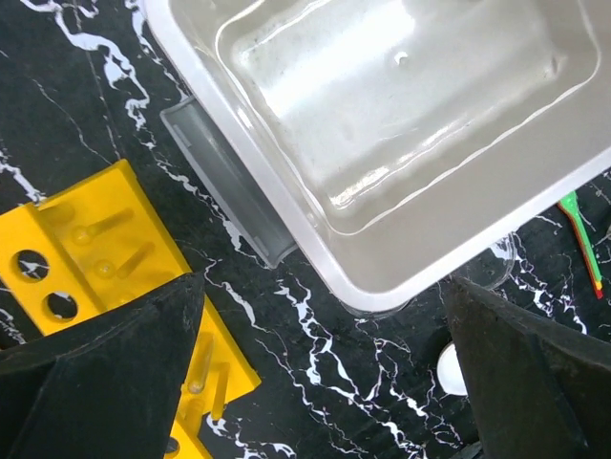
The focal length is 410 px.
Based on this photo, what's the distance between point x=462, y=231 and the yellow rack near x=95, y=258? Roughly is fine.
11 in
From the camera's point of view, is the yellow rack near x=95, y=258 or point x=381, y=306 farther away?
the yellow rack near x=95, y=258
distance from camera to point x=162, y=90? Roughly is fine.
13 in
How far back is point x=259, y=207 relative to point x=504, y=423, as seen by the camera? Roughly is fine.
5 in
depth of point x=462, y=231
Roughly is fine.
10 in
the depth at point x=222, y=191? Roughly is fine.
9 in
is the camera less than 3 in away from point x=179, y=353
no
